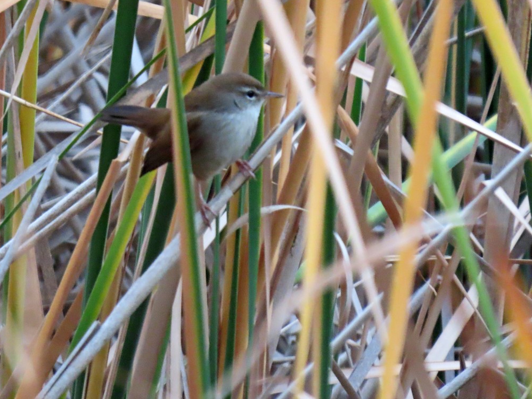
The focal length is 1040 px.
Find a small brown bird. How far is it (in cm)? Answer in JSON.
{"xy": [206, 123], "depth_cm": 77.0}
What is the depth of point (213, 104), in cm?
76.2
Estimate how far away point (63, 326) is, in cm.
59.4
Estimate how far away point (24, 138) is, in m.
0.631
